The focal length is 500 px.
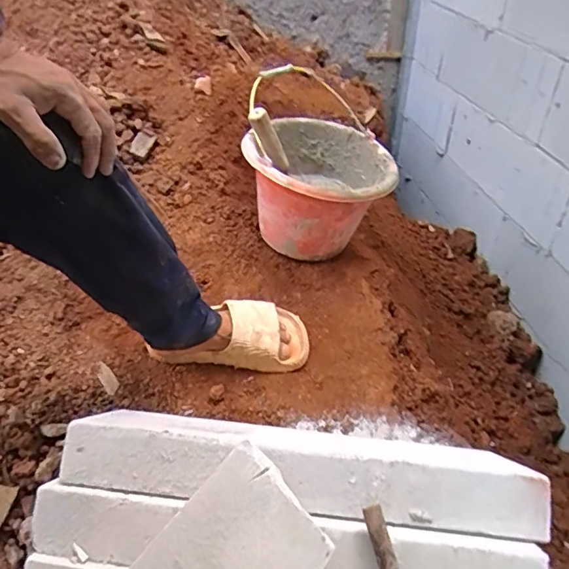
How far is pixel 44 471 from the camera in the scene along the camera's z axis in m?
0.760

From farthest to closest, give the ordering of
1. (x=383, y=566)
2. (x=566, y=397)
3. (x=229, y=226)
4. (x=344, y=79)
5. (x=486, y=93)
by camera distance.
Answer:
(x=344, y=79)
(x=486, y=93)
(x=566, y=397)
(x=229, y=226)
(x=383, y=566)

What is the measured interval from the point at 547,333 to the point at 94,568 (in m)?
1.124

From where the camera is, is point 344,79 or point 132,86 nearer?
point 132,86

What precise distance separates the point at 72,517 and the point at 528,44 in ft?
4.245

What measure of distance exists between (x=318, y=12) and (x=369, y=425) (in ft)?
4.643

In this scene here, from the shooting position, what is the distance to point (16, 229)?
2.013ft

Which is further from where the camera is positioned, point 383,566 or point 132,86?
point 132,86

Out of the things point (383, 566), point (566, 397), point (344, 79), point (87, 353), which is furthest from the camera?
point (344, 79)

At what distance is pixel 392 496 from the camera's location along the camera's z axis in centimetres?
60.2

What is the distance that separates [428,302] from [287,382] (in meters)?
0.499

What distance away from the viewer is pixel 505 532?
23.06 inches

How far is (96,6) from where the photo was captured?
1098mm

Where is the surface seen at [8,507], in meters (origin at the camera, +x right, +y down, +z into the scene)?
(-0.423, 0.342, 0.758)

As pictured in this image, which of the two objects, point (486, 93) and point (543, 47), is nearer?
point (543, 47)

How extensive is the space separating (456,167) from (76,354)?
125.0 centimetres

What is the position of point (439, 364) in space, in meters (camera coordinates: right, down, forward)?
(0.358, 0.185, 1.146)

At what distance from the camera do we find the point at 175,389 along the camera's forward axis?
0.878 meters

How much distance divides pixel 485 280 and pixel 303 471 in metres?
1.003

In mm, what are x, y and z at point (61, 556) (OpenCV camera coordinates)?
(-262, 319, 580)

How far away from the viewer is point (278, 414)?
0.846m

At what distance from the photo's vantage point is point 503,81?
49.83 inches

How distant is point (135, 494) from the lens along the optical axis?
0.603 m
